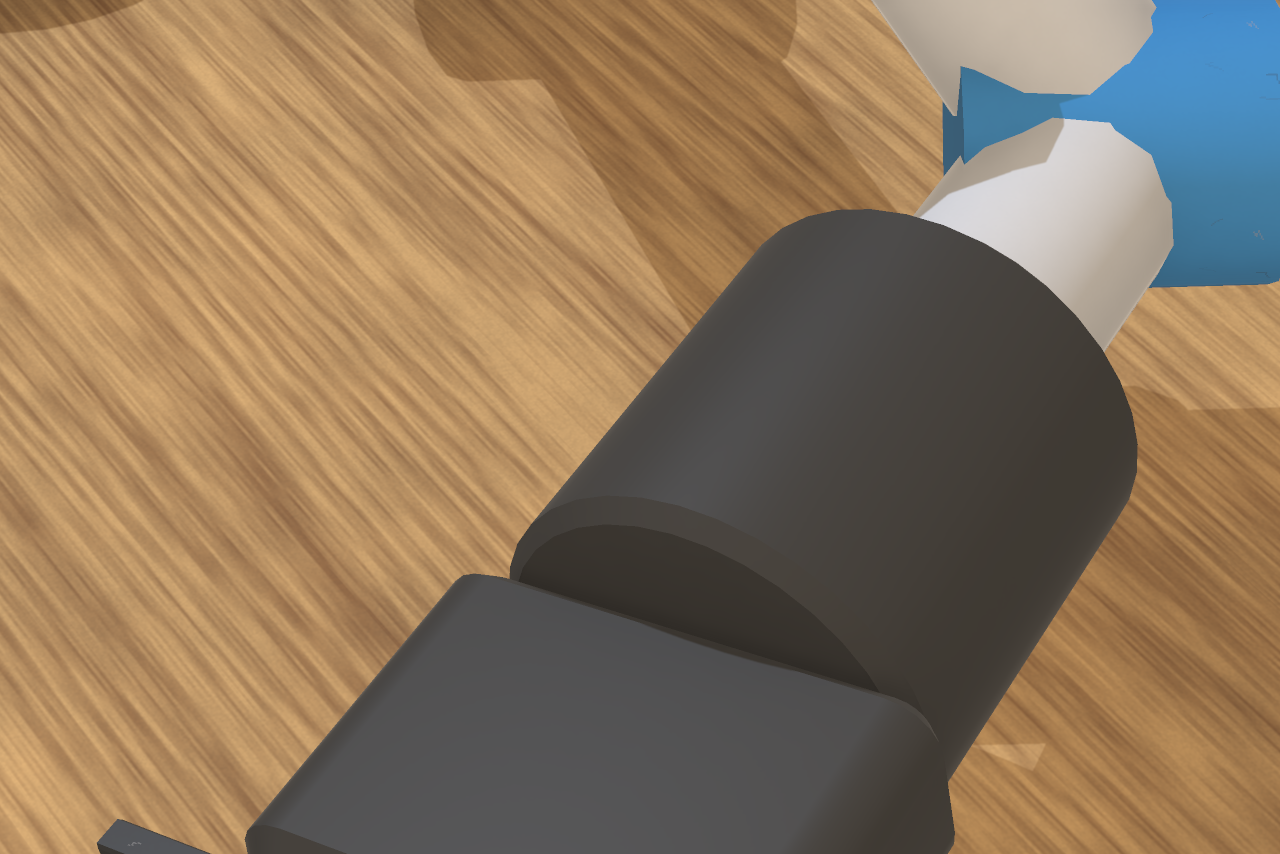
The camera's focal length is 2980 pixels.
Q1. Which one's further back, the point at column 1140, row 159 or the point at column 278, row 174?
A1. The point at column 278, row 174.

Q2. Estimate the camera's range to the point at column 1136, row 500. (Unit: m)
A2. 0.580 m.

Q3. the point at column 1022, row 709 vs the point at column 759, row 193, which is further away
A3. The point at column 759, row 193.

Q4. hey which is further back, the point at column 981, row 331 or the point at column 57, row 551
A4. The point at column 57, row 551.

Q5. In three-dimensional space, how far apart are the point at column 1136, row 500 and the point at column 1022, row 709 in m?
A5. 0.054 m.

Q6. Measure the straight-line distance from the point at column 981, row 331 to the point at column 1140, row 159. (Unit: m)
A6. 0.072 m.

